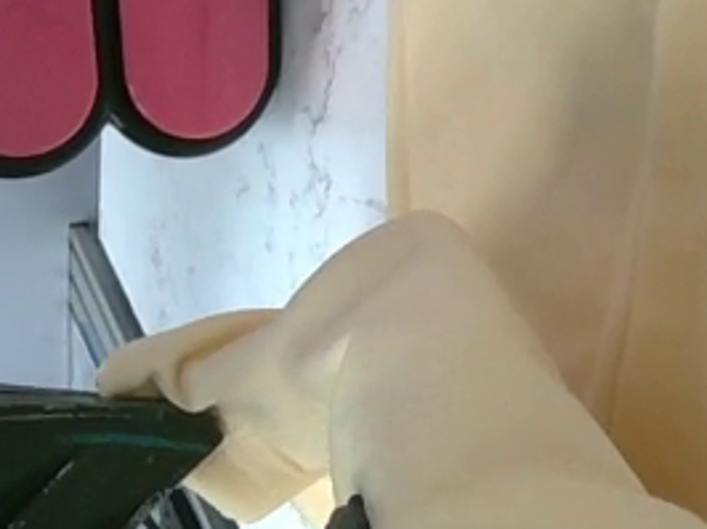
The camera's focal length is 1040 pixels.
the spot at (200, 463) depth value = 26.0 centimetres
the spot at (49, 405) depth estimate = 23.4 centimetres
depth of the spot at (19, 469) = 22.9 centimetres
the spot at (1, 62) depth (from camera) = 32.9 centimetres
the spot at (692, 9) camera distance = 20.6 centimetres
